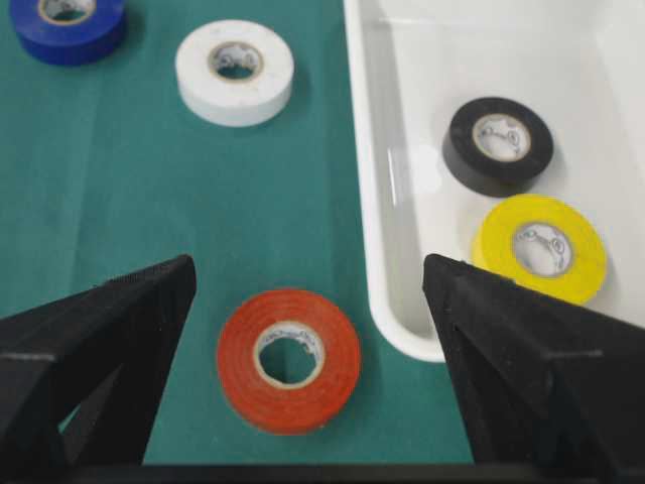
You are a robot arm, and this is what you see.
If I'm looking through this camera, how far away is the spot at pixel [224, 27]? 0.436 m
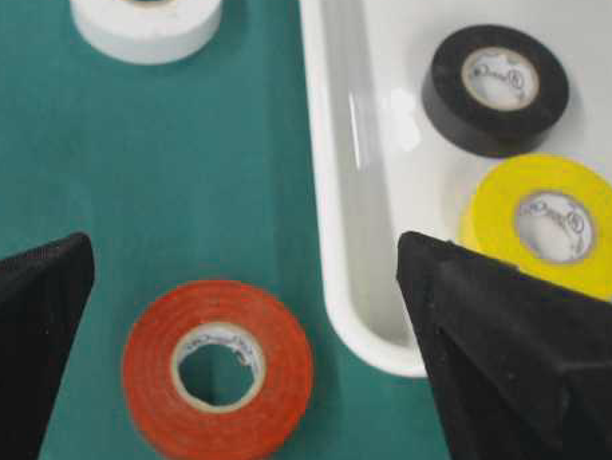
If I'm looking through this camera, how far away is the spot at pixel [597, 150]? 0.430 m
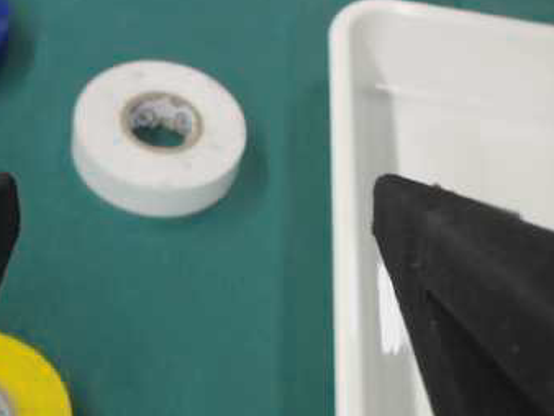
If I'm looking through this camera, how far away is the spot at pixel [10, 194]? 0.147 m
